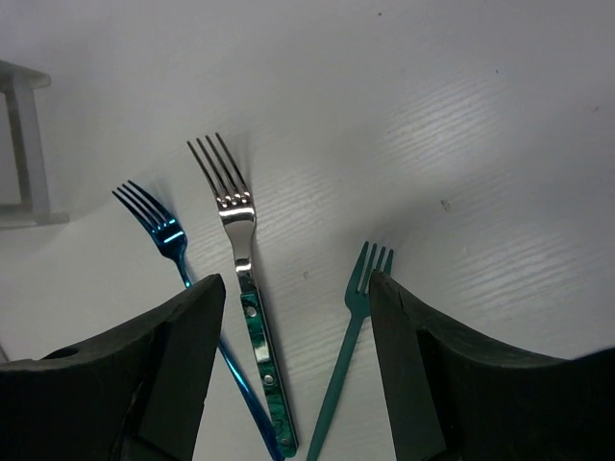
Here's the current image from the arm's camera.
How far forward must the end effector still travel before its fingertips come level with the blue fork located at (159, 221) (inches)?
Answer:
Around 3.5 in
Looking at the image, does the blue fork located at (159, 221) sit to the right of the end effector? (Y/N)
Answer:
N
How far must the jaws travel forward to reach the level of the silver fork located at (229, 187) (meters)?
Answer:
Around 0.096 m
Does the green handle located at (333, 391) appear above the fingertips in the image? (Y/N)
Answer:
N
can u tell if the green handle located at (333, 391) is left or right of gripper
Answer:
Right
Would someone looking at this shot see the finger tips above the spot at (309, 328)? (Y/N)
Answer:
Y
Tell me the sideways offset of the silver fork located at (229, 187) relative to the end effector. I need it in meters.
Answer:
Left by 0.045 m
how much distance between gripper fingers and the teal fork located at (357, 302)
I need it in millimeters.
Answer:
Around 91 mm
